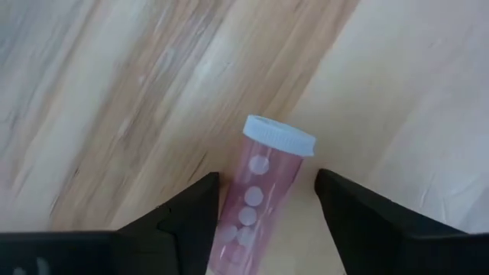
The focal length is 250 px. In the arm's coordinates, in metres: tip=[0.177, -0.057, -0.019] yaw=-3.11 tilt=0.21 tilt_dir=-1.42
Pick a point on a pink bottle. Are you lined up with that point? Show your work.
Pink bottle: at (277, 145)
Going straight down, the gripper lands at: (269, 183)
Error right in the image: about 0.002 m
Error up in the image: about 0.020 m
Image right, in the arm's axes = (cos(yaw), sin(yaw)) = (cos(-3.11), sin(-3.11)) = (-1.000, -0.032)
Image up, in the arm's axes = (-sin(yaw), cos(yaw)) = (0.032, -1.000)
Move = error right * image right + error up * image up = 0.002 * (-1.000, -0.032) + 0.020 * (0.032, -1.000) = (-0.001, -0.020) m
Goal = tip + move = (0.177, -0.057) + (-0.001, -0.020) = (0.176, -0.077) m
Length of the move = sqrt((-0.001)^2 + (-0.020)^2) = 0.02002 m
Lined up (within 0.02 m)? 0.02002 >= 0.02, so no
